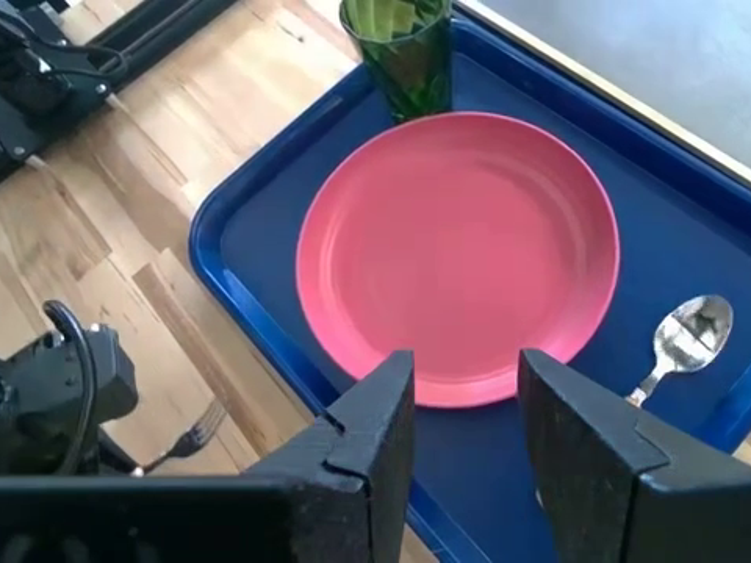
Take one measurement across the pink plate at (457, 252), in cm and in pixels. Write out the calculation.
Real size ~ 24.7 cm
Opposite edges: (323, 344), (591, 171)
Apparent size = sqrt((591 - 323)**2 + (344 - 171)**2) = 319 px
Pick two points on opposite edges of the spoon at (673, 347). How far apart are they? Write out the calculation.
Real size ~ 3.7 cm
Opposite edges: (657, 331), (696, 369)
Apparent size = sqrt((696 - 657)**2 + (369 - 331)**2) = 54 px
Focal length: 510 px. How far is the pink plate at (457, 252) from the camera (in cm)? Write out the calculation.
Depth = focal length * real size / apparent size = 510 * 24.7 / 319 = 39.5 cm
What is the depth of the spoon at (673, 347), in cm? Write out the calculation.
Depth = focal length * real size / apparent size = 510 * 3.7 / 54 = 34.9 cm
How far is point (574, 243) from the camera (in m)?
0.402
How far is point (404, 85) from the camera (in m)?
0.434
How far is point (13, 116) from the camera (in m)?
0.546
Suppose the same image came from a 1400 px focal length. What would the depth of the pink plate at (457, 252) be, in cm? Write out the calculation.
Depth = focal length * real size / apparent size = 1400 * 24.7 / 319 = 108.4 cm
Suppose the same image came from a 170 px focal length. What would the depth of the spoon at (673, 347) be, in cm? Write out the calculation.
Depth = focal length * real size / apparent size = 170 * 3.7 / 54 = 11.6 cm
